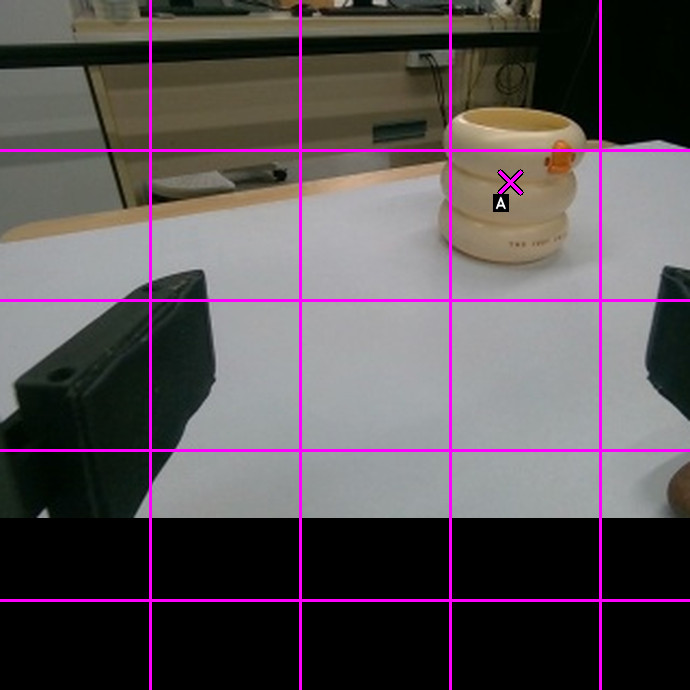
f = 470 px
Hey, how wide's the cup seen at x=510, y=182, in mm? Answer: 95 millimetres
